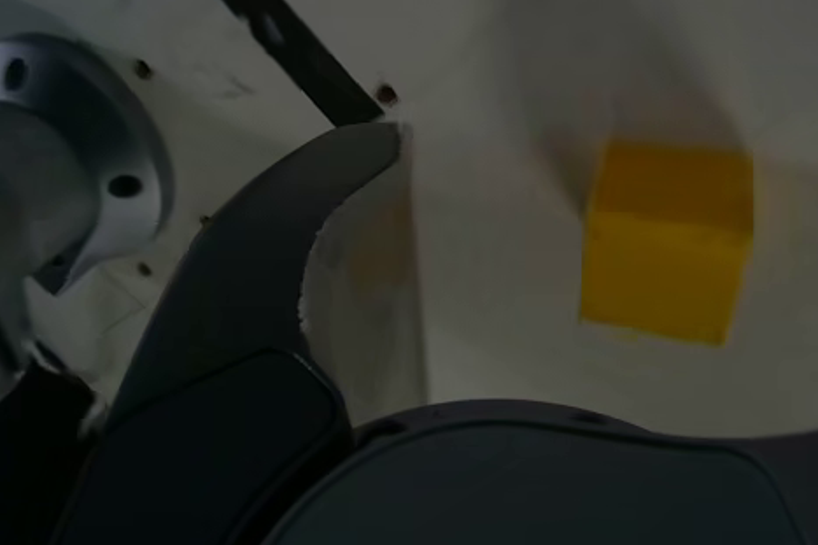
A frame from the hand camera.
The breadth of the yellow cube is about 3.8 cm.
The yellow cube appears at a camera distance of 16.9 cm.
